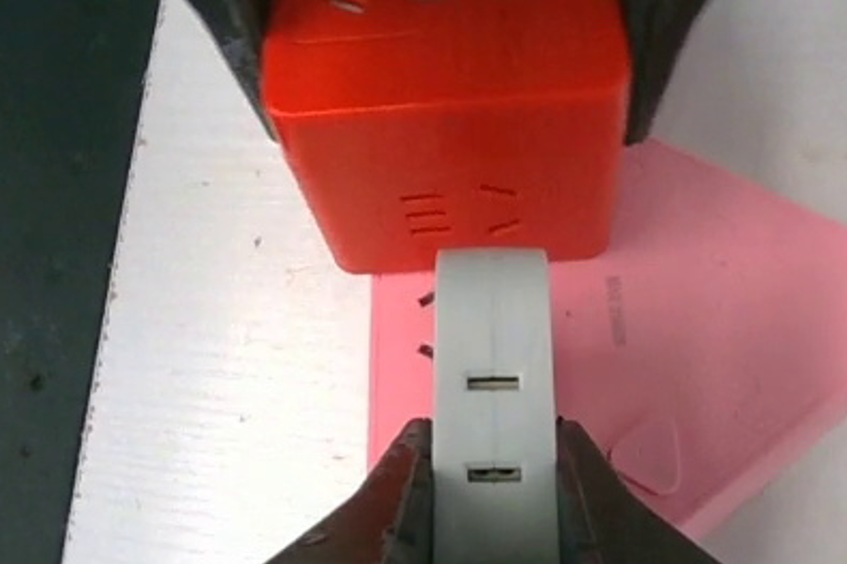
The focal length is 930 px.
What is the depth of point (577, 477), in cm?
11.7
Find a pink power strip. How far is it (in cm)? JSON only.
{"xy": [736, 322], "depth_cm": 19.0}
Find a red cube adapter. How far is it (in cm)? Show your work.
Location: (447, 78)
Edge pixels: (265, 66), (624, 40)
Size in the image = sqrt((624 - 265)^2 + (66 - 40)^2) = 360 px
Real size: about 5.7 cm
Depth = focal length * real size / size in the image = 930 * 5.7 / 360 = 14.7 cm
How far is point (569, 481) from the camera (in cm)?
11.7
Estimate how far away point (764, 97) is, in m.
0.244
